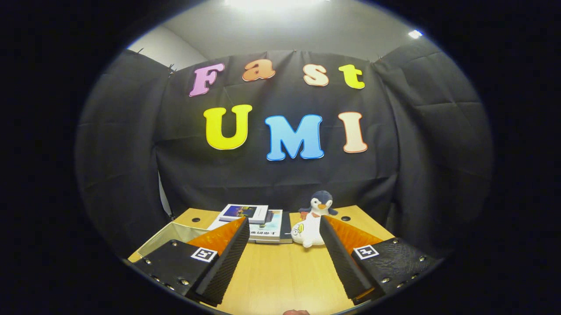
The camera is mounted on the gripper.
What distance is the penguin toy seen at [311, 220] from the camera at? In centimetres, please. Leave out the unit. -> 53.0
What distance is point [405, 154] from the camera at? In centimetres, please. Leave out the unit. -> 70.1
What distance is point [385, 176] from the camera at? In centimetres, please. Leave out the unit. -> 79.6
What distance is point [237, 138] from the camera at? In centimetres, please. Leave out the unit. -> 82.7
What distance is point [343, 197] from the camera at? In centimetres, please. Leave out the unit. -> 83.6
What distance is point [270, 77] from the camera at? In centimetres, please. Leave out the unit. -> 77.7
